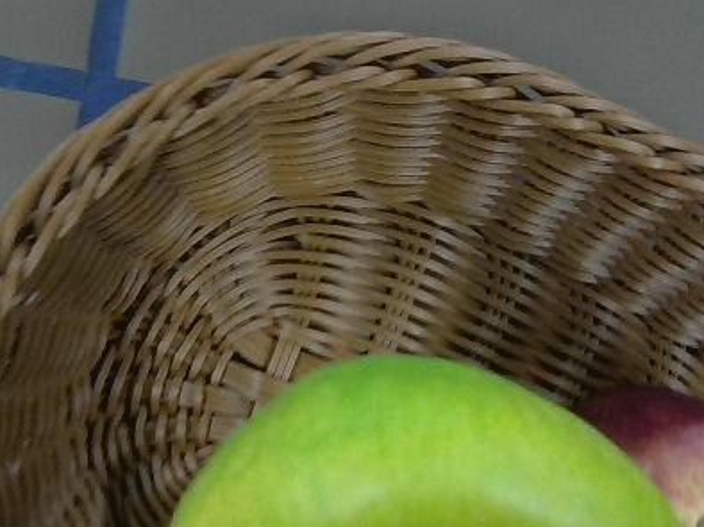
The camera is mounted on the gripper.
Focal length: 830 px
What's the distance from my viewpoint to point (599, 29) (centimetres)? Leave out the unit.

29.5

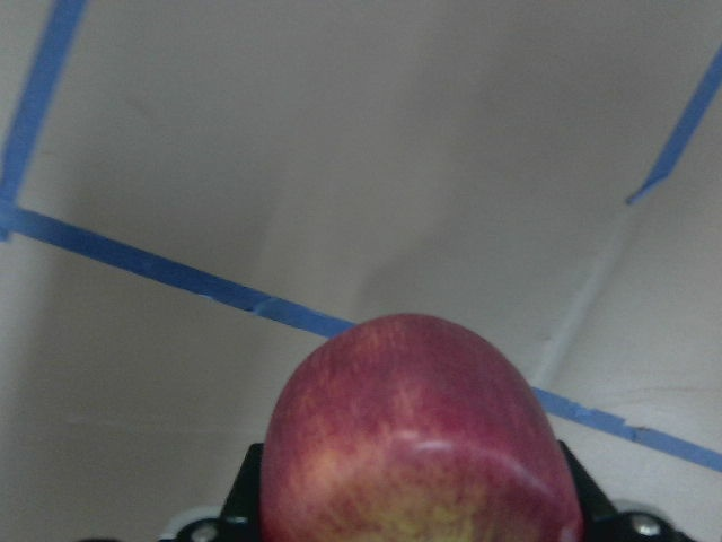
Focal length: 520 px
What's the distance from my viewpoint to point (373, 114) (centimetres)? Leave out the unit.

20.7

